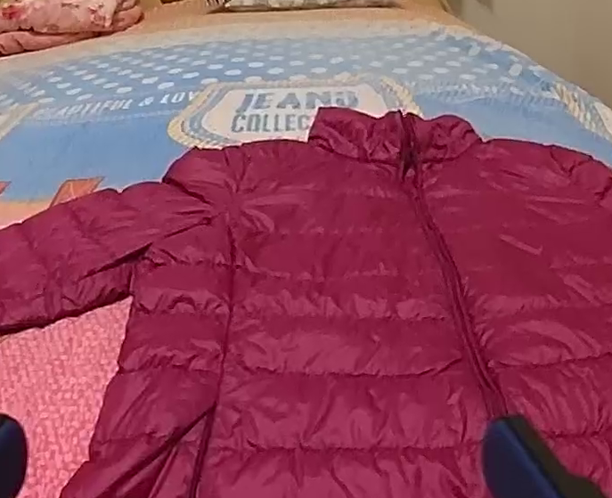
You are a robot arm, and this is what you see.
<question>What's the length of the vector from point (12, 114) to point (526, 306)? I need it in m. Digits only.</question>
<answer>0.818</answer>
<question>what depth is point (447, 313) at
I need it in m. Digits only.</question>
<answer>0.332</answer>
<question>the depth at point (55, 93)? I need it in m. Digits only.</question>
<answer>0.880</answer>
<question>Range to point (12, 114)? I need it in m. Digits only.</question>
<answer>0.791</answer>
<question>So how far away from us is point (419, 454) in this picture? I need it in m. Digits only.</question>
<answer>0.243</answer>
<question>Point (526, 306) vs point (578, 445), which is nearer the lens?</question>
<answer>point (578, 445)</answer>
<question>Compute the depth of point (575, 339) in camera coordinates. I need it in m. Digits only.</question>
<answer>0.297</answer>
